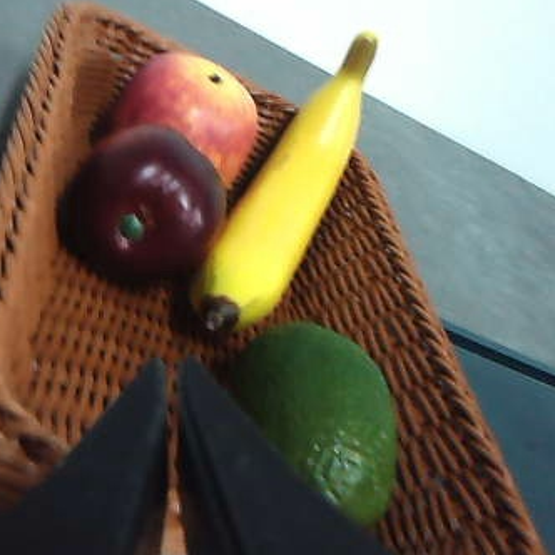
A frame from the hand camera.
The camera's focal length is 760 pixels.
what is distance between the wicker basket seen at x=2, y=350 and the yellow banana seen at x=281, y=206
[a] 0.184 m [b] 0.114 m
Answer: [a] 0.184 m
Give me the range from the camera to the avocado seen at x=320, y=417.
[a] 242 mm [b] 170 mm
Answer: [a] 242 mm
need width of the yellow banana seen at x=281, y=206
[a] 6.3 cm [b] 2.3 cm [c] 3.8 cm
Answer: [c] 3.8 cm
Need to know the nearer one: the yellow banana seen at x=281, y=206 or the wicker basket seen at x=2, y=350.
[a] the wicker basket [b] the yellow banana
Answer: [a] the wicker basket
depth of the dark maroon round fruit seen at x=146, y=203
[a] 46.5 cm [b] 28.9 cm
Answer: [b] 28.9 cm
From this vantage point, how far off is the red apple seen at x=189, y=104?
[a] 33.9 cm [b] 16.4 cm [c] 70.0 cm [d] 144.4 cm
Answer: [a] 33.9 cm
